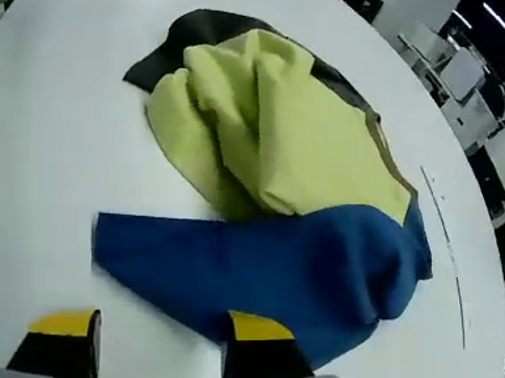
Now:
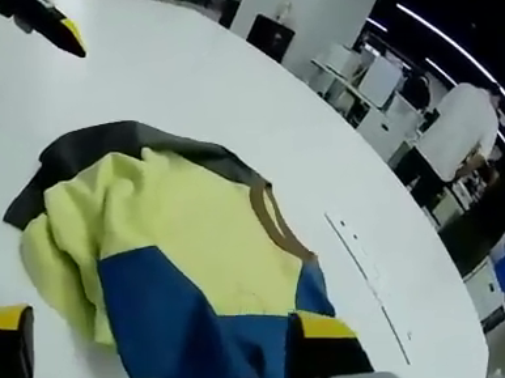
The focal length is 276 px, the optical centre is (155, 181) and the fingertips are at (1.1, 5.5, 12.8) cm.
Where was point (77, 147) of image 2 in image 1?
[213, 24]
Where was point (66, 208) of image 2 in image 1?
[210, 66]
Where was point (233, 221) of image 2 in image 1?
[353, 139]
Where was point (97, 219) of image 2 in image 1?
[246, 84]
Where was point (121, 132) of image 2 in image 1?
[256, 24]
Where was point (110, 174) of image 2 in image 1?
[257, 48]
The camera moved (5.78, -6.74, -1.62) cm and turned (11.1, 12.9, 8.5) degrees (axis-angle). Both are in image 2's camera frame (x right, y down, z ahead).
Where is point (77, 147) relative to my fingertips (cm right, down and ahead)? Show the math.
Same point in image 1: (213, 24)
Lens distortion: too large to triangulate
Depth by eye ≈ 26.0 cm
Right of the camera ≈ -7.5 cm
Down from the camera ≈ -3.4 cm
From the fingertips = (right, down, depth) - fingertips = (-7.5, -3.4, 26.0) - (1.1, 5.5, 12.8) = (-8.6, -8.9, 13.2) cm
Between the fingers? no
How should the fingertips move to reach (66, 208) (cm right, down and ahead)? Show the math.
Same point in image 1: (210, 66)
Lens distortion: too large to triangulate
Depth by eye ≈ 21.3 cm
Right of the camera ≈ -7.2 cm
Down from the camera ≈ 2.2 cm
From the fingertips = (right, down, depth) - fingertips = (-7.2, 2.2, 21.3) - (1.1, 5.5, 12.8) = (-8.3, -3.3, 8.5) cm
Between the fingers? no
